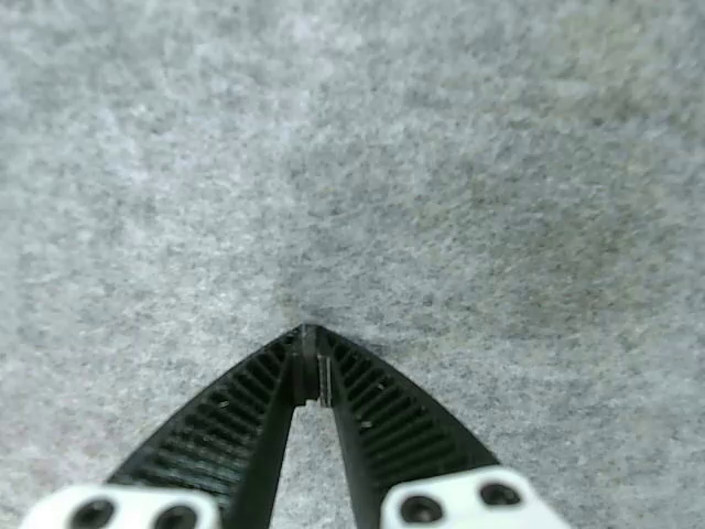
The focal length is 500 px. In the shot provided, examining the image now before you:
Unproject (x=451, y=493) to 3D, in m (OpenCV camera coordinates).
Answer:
(0.016, 0.034, 0.074)

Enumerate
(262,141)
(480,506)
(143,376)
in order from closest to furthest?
(480,506), (262,141), (143,376)

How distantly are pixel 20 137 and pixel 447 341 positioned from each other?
99mm

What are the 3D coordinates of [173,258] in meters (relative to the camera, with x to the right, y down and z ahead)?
(-0.036, 0.000, 0.108)

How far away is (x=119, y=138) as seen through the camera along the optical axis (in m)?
0.097

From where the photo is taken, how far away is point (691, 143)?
0.319ft

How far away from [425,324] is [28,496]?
12.3 cm

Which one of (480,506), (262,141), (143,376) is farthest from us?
(143,376)

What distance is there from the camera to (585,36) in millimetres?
89

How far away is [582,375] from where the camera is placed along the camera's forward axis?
0.123 meters

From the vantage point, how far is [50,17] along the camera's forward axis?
0.087m

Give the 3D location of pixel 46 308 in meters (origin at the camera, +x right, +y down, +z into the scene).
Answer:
(-0.066, 0.011, 0.114)

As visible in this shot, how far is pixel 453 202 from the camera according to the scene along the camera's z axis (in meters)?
0.102

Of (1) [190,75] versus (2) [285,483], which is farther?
(2) [285,483]

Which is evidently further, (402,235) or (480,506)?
(402,235)

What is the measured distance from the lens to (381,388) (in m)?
0.101

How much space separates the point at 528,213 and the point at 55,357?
112 mm

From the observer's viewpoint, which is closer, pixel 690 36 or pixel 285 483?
pixel 690 36

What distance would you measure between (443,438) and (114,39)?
9.1 cm

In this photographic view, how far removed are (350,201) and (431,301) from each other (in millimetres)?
30

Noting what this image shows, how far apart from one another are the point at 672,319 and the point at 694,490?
0.064m

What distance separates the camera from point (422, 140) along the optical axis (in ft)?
0.318

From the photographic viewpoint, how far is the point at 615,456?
0.445 ft
